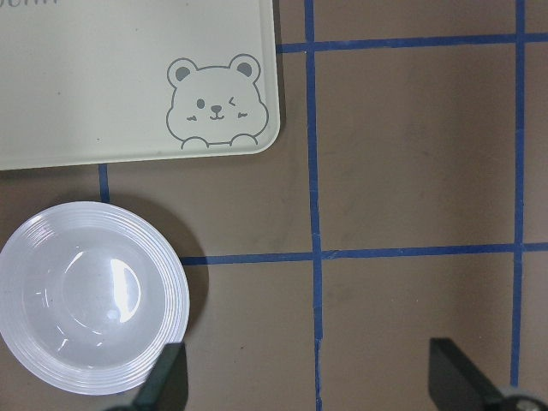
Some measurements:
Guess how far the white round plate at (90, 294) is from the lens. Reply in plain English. The camera is separated from the white round plate at (90, 294) by 47.5 cm.
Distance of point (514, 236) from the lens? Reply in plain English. The range from the camera to point (514, 236) is 46.8 cm.
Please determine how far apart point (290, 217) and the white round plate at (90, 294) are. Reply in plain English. The white round plate at (90, 294) lies at a distance from point (290, 217) of about 25.6 cm.
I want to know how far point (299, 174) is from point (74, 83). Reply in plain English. Taking depth into account, point (299, 174) and point (74, 83) are 27.5 cm apart.
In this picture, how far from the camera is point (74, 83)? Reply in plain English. The range from the camera to point (74, 83) is 45.0 cm.
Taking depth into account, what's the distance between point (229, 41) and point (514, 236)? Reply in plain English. In the real scene, point (229, 41) and point (514, 236) are separated by 39.9 cm, point to point.
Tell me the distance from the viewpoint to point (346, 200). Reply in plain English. Measured from the camera, point (346, 200) is 46.5 cm away.
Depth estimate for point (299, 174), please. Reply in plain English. In camera coordinates, point (299, 174) has a depth of 46.2 cm.
